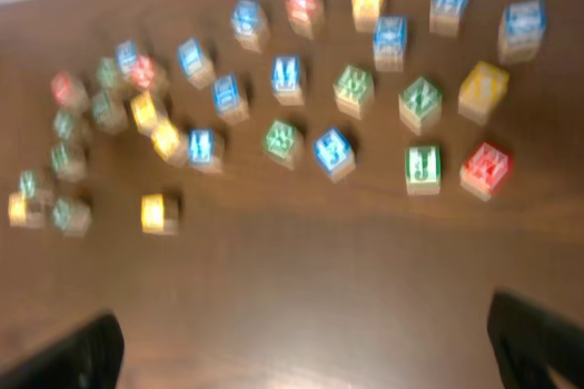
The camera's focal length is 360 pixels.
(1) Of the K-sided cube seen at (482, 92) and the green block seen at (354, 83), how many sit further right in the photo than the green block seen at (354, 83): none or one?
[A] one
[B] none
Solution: [A] one
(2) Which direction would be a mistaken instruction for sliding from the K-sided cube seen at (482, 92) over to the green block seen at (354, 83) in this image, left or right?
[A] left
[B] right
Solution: [B] right
